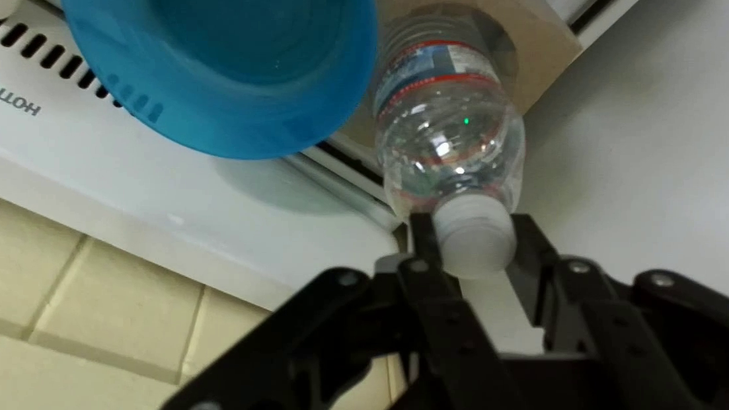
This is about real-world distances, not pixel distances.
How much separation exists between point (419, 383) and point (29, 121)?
29.6 cm

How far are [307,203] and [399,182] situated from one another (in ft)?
0.693

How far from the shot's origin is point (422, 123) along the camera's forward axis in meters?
0.187

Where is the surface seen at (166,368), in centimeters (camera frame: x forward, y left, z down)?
(29.6, 11.8, 9.7)

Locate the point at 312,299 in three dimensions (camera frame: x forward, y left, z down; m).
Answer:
(0.112, 0.012, 0.022)

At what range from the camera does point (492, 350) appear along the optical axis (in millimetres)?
88

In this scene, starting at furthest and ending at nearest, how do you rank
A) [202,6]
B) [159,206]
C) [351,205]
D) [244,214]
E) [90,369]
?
[351,205]
[244,214]
[159,206]
[90,369]
[202,6]

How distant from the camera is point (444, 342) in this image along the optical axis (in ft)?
0.297

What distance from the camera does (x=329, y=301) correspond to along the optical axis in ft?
0.364

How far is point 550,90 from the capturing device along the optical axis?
438 millimetres

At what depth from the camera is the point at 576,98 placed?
0.413m

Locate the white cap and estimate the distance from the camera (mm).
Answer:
(474, 238), 155 mm

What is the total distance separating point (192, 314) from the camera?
330 millimetres

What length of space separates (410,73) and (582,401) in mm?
149

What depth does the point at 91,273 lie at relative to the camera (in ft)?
1.006

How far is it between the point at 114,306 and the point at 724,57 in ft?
1.413

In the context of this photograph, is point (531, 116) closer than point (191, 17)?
No

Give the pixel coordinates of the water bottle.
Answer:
[449, 131]

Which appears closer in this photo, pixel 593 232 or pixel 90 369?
pixel 90 369
